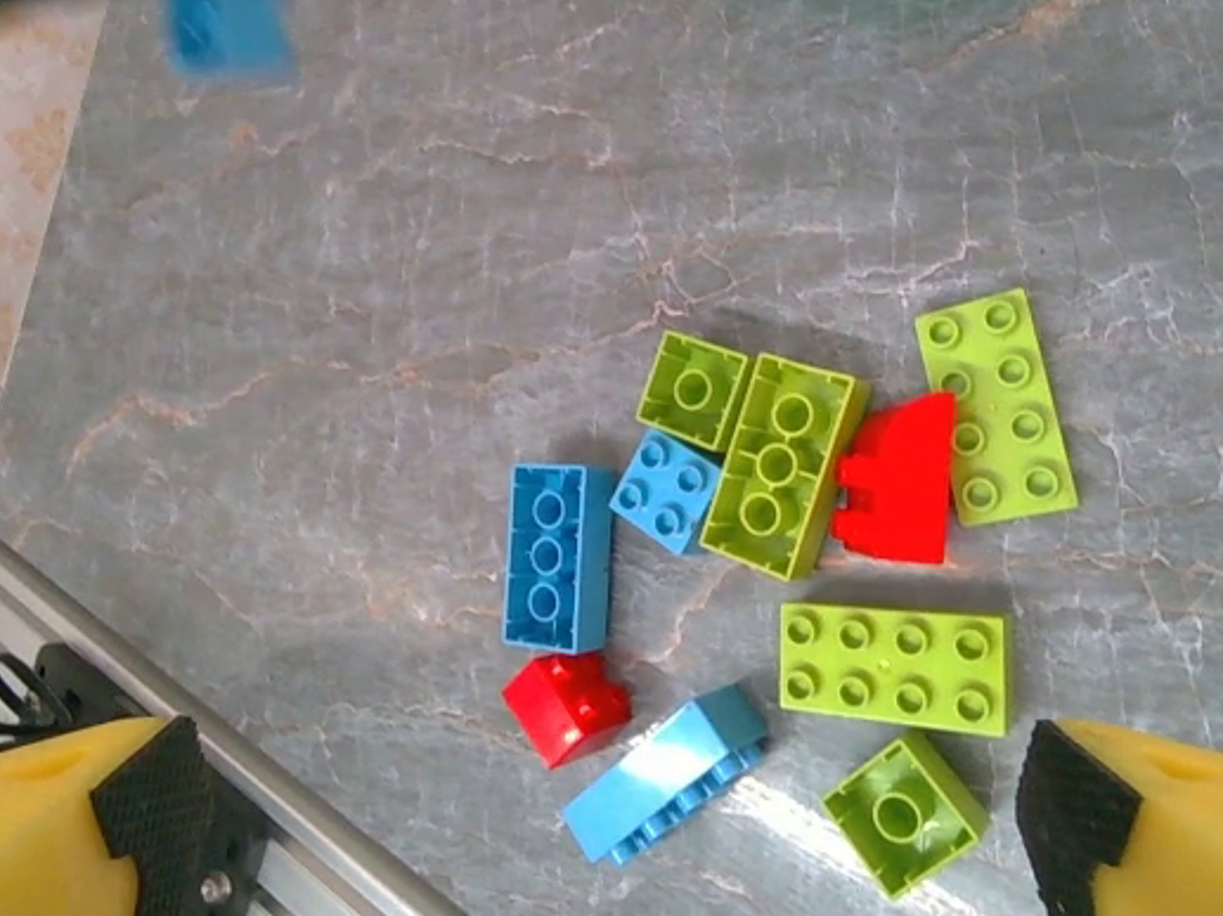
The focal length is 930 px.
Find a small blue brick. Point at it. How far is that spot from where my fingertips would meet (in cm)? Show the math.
Where the fingertips would meet: at (611, 761), depth: about 9.3 cm
Small blue brick: at (710, 742), depth: about 27.4 cm
Forward = object depth - fingertip depth = 27.4 - 9.3 = 18.1 cm
Right of the fingertips: about 3.0 cm
Down from the fingertips: about 6.2 cm
Total distance = sqrt(forward^2 + right^2 + down^2) = sqrt(18.1^2 + 3.0^2 + 6.2^2) = 19.4 cm
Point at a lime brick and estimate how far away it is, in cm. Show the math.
Position in the image: (1011, 474)
Opposite edges: (970, 305), (1020, 516)
Span in pixels = sqrt((1020 - 970)^2 + (516 - 305)^2) = 217 px
Actual span: about 6.2 cm
Depth = focal length * actual span / span in pixels = 930 * 6.2 / 217 = 26.6 cm
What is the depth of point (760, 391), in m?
0.29
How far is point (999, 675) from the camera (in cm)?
24.6
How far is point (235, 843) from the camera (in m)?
0.41
